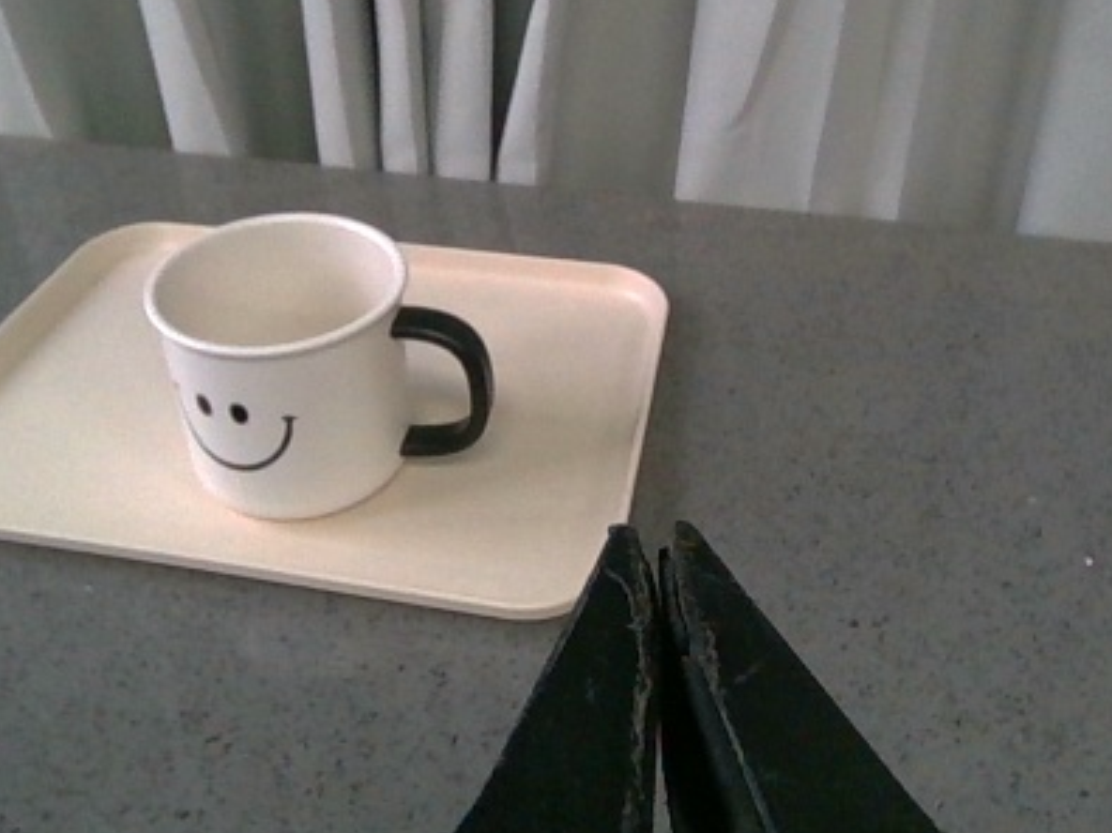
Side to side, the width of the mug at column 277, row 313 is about 10.1 centimetres.
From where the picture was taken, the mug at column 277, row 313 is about 46.7 centimetres away.
